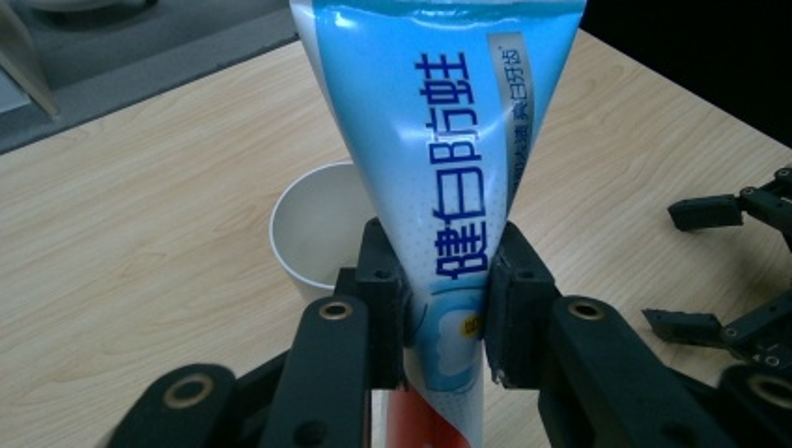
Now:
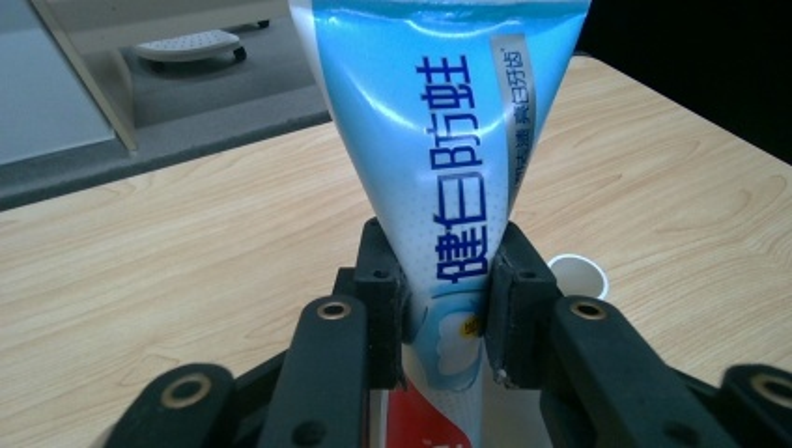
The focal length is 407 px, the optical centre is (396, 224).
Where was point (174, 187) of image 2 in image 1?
[126, 129]
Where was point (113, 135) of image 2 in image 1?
[28, 100]
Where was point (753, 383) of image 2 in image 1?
on the gripper
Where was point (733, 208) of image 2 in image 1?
[582, 93]
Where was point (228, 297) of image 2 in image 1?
[195, 206]
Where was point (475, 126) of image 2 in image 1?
moved
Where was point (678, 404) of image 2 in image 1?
on the gripper
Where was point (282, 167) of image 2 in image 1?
[220, 100]
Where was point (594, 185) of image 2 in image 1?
hidden
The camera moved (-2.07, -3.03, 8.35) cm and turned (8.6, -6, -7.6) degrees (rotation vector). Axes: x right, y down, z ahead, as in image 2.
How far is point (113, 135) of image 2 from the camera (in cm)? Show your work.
In image 1: (28, 100)
Lens distortion: small
Corrected for the turn = (28, 100) rotated by (-8.6, 6, 7.6) degrees = (124, 132)
Parallax in x = 124 − 113 = 11 px
Pixels from centre = 124 − 396 = -272 px
Depth = (focal length × move right − pixels from centre × move ahead) / parallax = (407 × (-2.07) − (-272) × 8.35) / 11 = (-842.49 − (-2271.2)) / 11 = 1428.71 / 11 = 129.9 cm
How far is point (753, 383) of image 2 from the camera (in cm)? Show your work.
In image 1: it moves with the camera, so can't triangulate
Estimated depth ≈ 5.7 cm
